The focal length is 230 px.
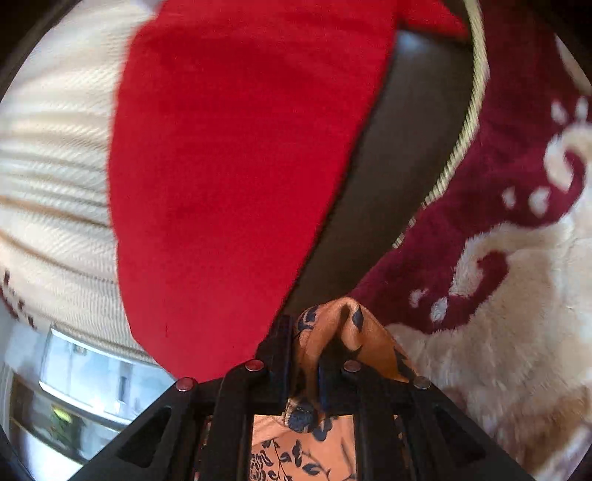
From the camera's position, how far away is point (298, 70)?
6.32 inches

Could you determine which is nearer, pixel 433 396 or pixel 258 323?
pixel 433 396

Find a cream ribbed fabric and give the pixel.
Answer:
(48,167)

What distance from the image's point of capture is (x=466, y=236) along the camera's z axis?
0.425 ft

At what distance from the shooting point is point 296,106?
180 millimetres

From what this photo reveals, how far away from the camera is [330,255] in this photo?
0.824 feet

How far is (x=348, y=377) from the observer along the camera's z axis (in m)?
0.073

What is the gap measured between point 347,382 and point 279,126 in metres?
0.215

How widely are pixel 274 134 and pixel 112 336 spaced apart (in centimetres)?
155.5

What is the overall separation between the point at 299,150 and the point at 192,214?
0.173 metres

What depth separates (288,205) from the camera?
0.233m

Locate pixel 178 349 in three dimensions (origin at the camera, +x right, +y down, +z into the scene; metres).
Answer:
(-0.337, 0.255, 0.540)

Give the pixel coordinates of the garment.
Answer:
(344, 333)

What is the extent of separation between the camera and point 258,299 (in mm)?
315

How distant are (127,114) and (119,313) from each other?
3.665 ft

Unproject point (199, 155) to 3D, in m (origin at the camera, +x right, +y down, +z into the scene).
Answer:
(-0.121, -0.124, 0.237)

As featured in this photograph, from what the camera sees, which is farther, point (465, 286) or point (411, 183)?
point (411, 183)

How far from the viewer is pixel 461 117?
0.140 metres

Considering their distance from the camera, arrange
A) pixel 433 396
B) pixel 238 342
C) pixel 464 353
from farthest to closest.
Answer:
pixel 238 342
pixel 464 353
pixel 433 396
